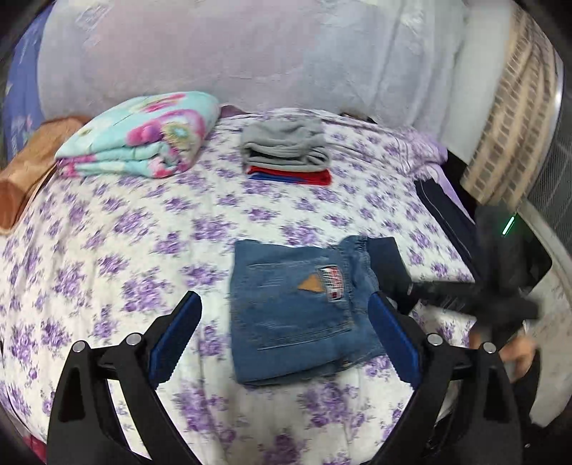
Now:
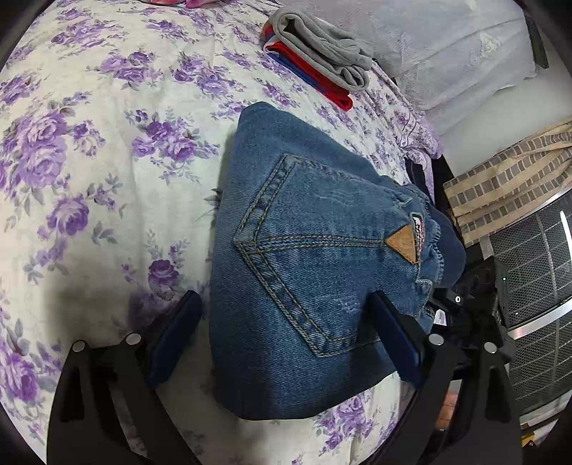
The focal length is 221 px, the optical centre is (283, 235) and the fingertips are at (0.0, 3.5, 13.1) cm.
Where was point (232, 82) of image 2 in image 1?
[228, 224]
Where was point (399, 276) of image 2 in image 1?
[312, 301]
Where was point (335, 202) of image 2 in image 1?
[272, 283]
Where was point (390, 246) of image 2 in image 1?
[302, 289]
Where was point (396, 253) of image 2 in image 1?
[307, 290]
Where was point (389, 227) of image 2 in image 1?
[301, 280]
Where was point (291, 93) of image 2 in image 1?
[272, 206]
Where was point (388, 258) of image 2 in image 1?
[302, 295]
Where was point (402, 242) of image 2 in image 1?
[310, 284]
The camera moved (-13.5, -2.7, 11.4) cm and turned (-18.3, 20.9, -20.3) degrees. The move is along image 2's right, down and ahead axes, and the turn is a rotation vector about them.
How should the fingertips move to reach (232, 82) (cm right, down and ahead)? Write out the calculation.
Match in image 1: (228, 224)
Lens distortion: too large to triangulate
Estimated depth ~ 18.1 cm
Right of the camera ~ -5.3 cm
Down from the camera ~ -15.6 cm
From the fingertips = (right, down, depth) - fingertips = (-5.3, -15.6, 18.1) - (0.0, 3.5, 13.1) = (-5.3, -19.1, 5.0) cm
If I closed now, would that point be between the fingertips? no
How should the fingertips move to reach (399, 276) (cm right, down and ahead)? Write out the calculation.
Match in image 1: (312, 301)
Lens distortion: significant, but it mostly cancels in the depth
Corrected for the turn = (312, 301) rotated by (18.3, -20.9, 20.3) degrees = (219, 222)
Parallax in x = 219 - 399 = -180 px
Pixels from centre = 219 - 283 = -64 px
Depth = (focal length * move right - pixels from centre * move ahead) / parallax = (221 * (-13.5) - (-64) * 11.4) / (-180) = (-2983.5 - (-729.6)) / (-180) = -2253.9 / (-180) = 12.5 cm
Right of the camera ~ 7.4 cm
Down from the camera ~ 2.6 cm
From the fingertips = (right, down, depth) - fingertips = (7.4, 2.6, 12.5) - (0.0, 3.5, 13.1) = (7.4, -0.9, -0.6) cm
If I closed now, would that point be between the fingertips? no
